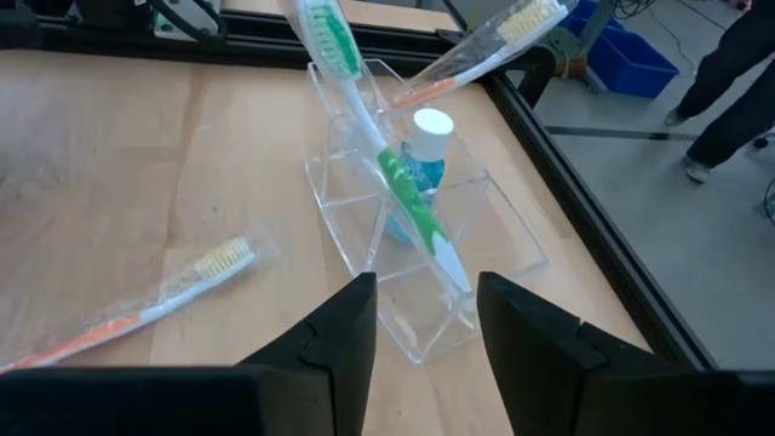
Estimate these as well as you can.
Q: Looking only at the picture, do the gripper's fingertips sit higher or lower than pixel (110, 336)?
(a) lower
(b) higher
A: b
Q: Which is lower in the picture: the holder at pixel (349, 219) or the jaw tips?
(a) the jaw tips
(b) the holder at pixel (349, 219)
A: a
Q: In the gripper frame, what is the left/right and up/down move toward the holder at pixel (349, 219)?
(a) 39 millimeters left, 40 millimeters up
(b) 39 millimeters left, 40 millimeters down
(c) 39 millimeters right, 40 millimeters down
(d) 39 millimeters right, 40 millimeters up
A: b
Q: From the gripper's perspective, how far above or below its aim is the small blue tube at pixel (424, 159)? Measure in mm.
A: 12 millimeters up
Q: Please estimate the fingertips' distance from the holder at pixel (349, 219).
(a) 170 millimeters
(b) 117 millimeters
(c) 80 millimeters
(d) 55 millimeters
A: a
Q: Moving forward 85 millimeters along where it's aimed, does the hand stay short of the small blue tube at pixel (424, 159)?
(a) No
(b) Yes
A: b
